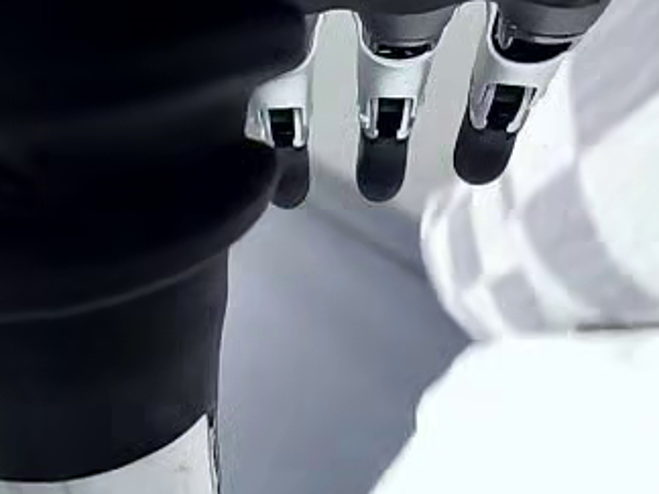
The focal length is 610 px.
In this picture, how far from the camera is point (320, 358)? Maybe 133 centimeters.
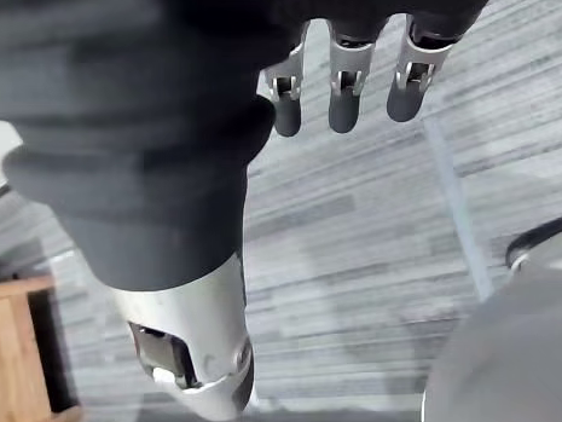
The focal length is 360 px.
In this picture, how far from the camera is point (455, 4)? Maybe 9 centimeters.
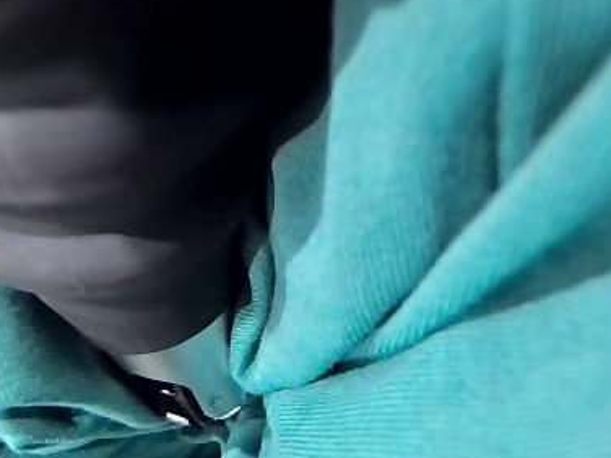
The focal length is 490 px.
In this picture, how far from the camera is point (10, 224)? Maybe 6 centimeters.
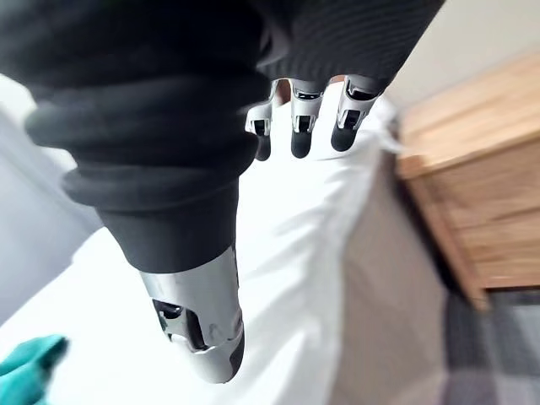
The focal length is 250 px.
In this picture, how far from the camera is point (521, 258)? Maybe 52 centimeters.
